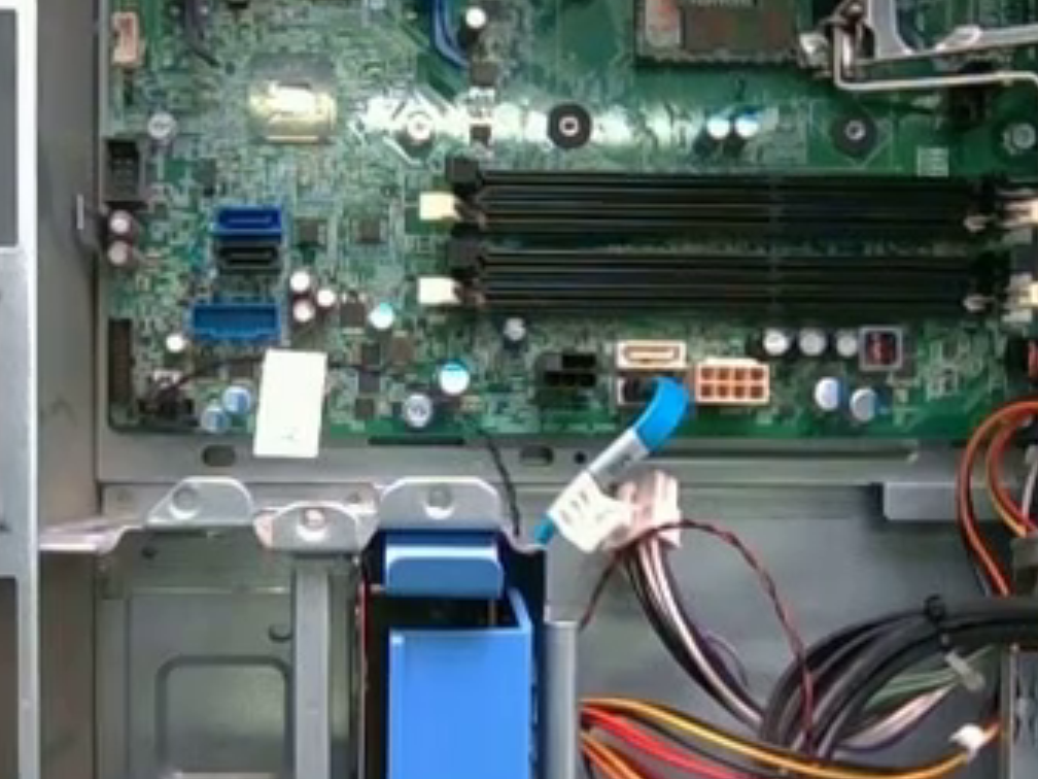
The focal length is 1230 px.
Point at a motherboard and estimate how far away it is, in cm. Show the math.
Location: (486, 112)
Opposite edges: (106, 86), (1036, 86)
Apparent size = 1036 - 106 = 930 px
Physical size ≈ 24.1 cm
Depth = focal length × physical size / apparent size = 1230 × 24.1 / 930 = 31.9 cm
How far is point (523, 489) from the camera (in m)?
0.33
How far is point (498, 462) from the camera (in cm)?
32.2
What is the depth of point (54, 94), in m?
0.27
